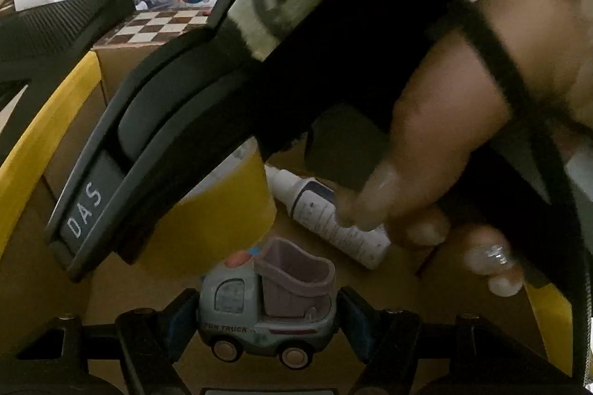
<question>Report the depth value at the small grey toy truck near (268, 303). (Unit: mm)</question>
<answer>119 millimeters</answer>
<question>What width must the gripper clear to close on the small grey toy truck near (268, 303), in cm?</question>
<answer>4.9 centimeters</answer>
